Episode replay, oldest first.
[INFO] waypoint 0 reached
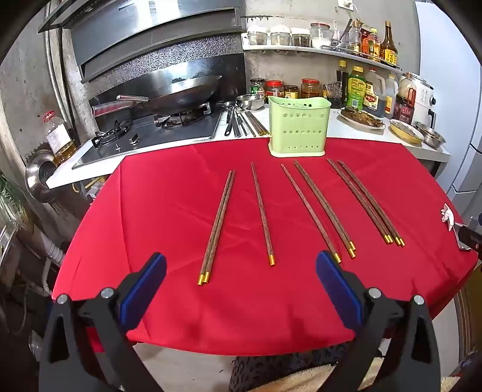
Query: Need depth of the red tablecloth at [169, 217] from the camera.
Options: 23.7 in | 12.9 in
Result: 12.9 in
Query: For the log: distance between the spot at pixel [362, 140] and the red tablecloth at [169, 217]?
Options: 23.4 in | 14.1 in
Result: 23.4 in
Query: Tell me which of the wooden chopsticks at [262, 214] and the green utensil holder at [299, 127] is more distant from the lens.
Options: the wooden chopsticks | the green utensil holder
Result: the green utensil holder
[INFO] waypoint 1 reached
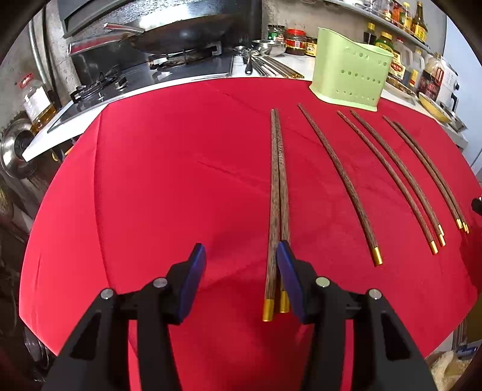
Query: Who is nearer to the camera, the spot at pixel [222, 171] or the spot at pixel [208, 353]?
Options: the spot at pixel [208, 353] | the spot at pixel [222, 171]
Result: the spot at pixel [208, 353]
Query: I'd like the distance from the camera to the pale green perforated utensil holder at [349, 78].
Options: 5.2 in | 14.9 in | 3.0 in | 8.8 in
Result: 8.8 in
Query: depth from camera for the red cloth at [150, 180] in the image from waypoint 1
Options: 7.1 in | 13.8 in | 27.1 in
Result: 7.1 in
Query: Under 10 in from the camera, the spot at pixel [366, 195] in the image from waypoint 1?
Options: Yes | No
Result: Yes
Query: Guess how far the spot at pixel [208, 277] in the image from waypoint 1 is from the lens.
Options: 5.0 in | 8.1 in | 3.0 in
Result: 5.0 in
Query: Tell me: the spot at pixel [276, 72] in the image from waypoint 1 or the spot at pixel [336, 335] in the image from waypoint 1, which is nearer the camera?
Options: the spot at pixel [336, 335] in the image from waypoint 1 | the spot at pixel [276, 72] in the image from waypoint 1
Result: the spot at pixel [336, 335] in the image from waypoint 1
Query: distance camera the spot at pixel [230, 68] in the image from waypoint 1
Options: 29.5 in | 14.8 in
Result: 14.8 in
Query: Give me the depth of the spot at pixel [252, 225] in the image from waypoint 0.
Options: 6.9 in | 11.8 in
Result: 11.8 in
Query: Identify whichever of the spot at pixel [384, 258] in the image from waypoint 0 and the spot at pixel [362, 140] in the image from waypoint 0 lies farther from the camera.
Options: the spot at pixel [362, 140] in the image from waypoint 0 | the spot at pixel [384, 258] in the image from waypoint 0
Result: the spot at pixel [362, 140] in the image from waypoint 0
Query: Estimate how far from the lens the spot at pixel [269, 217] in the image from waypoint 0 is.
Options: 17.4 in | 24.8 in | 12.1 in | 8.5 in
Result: 12.1 in
